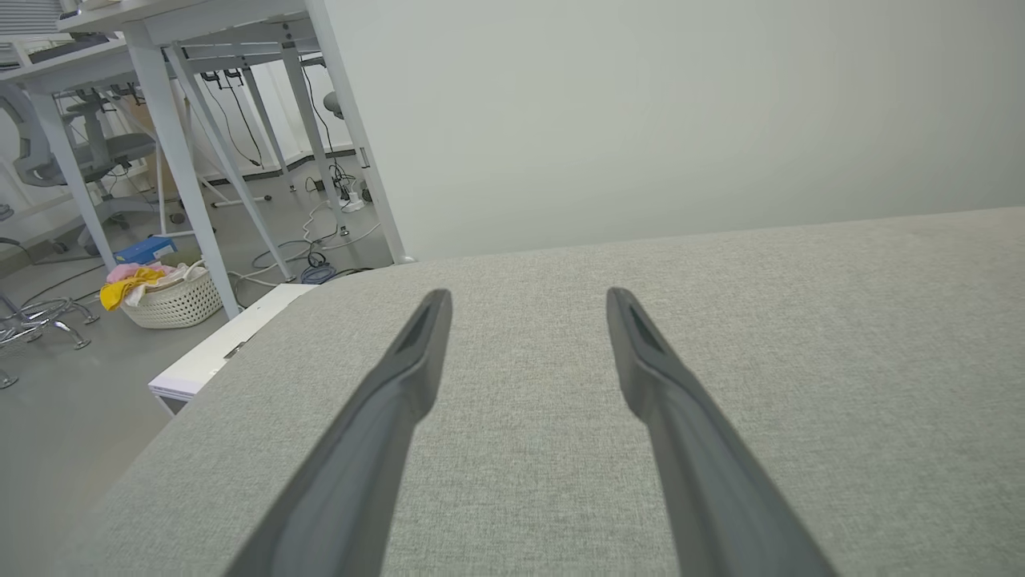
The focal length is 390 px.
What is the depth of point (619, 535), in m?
0.18
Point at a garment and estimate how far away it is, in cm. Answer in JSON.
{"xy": [112, 293], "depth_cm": 106.8}
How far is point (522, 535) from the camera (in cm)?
19.2
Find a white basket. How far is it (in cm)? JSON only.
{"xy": [179, 305], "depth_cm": 112.6}
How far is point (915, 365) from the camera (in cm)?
22.8
